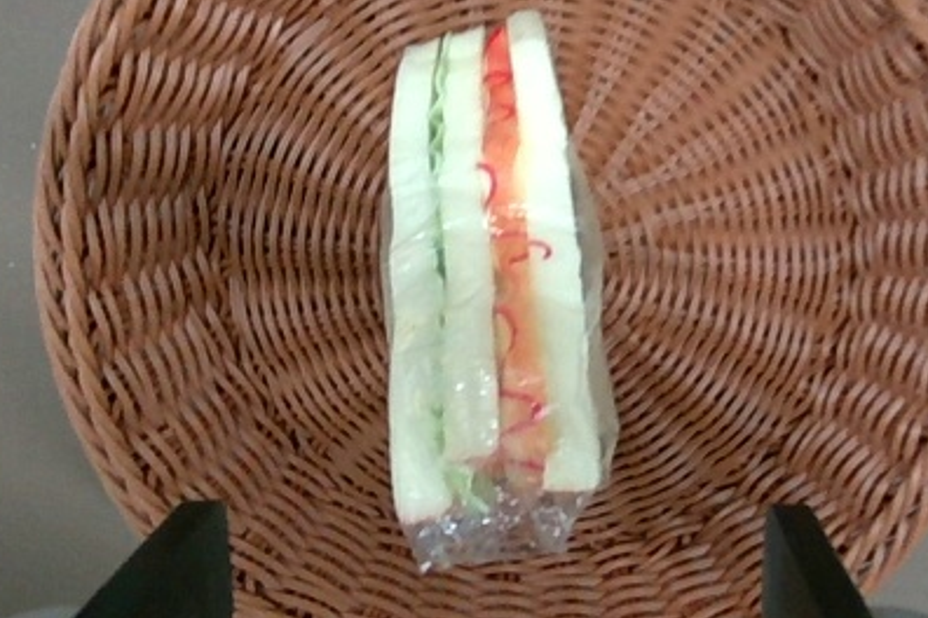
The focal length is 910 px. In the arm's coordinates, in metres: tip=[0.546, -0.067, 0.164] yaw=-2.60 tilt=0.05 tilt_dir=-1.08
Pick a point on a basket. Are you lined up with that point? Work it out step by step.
Basket: pixel (800, 239)
Going straight down, the gripper lands at: (515, 441)
Offset right in the picture ≈ 0.092 m
Offset up in the picture ≈ 0.030 m
Picture right, in the arm's axes = (cos(yaw), sin(yaw)) = (cos(-2.60), sin(-2.60)) = (-0.857, -0.516)
Picture up, in the arm's axes = (-sin(yaw), cos(yaw)) = (0.516, -0.857)
Move = offset right × picture right + offset up × picture up = 0.092 × (-0.857, -0.516) + 0.030 × (0.516, -0.857) = (-0.063, -0.073) m
Goal = tip + move = (0.546, -0.067) + (-0.063, -0.073) = (0.483, -0.140) m
Length of the move = √((-0.063)² + (-0.073)²) = 0.096 m
Lined up (within 0.02 m)? 0.096 ≥ 0.02, so no
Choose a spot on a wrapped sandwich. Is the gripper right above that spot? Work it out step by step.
Wrapped sandwich: pixel (490, 293)
Going straight down, the gripper lands at: (515, 441)
Offset right in the picture ≈ -0.006 m
Offset up in the picture ≈ 0.031 m
Picture right, in the arm's axes = (cos(yaw), sin(yaw)) = (cos(-2.60), sin(-2.60)) = (-0.857, -0.516)
Picture up, in the arm's axes = (-sin(yaw), cos(yaw)) = (0.516, -0.857)
Move = offset right × picture right + offset up × picture up = -0.006 × (-0.857, -0.516) + 0.031 × (0.516, -0.857) = (0.021, -0.023) m
Goal = tip + move = (0.546, -0.067) + (0.021, -0.023) = (0.567, -0.090) m
Length of the move = √(0.021² + (-0.023)²) = 0.031 m
Lined up (within 0.02 m)? 0.031 ≥ 0.02, so no
